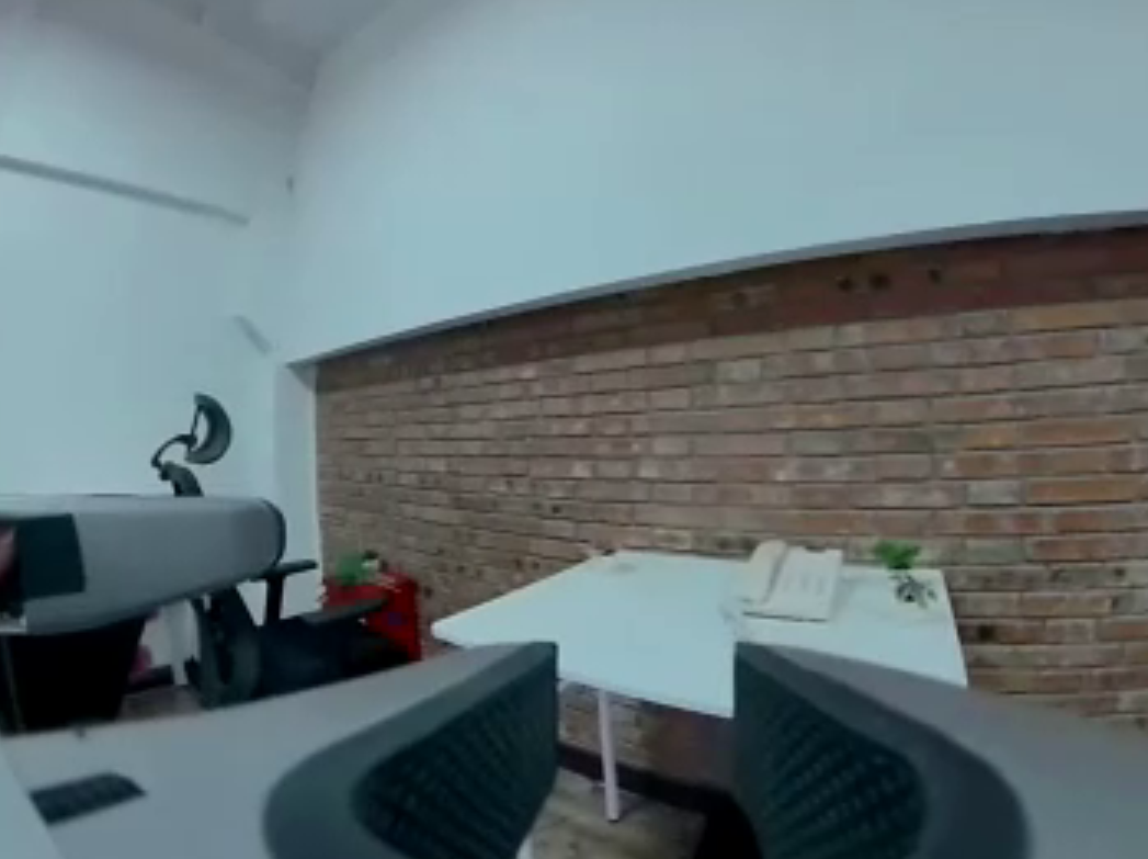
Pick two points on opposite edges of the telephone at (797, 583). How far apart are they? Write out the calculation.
Actual span: about 15.6 cm
Opposite edges: (743, 574), (834, 590)
Span in the image = sqrt((834 - 743)^2 + (590 - 574)^2) = 92 px
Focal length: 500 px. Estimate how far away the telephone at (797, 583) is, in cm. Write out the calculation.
Depth = focal length * actual span / span in the image = 500 * 15.6 / 92 = 84.8 cm
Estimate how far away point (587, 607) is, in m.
0.852
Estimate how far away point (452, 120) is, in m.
1.494
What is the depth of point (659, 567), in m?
1.090
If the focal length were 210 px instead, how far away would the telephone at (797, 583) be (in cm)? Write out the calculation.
Depth = focal length * actual span / span in the image = 210 * 15.6 / 92 = 35.6 cm
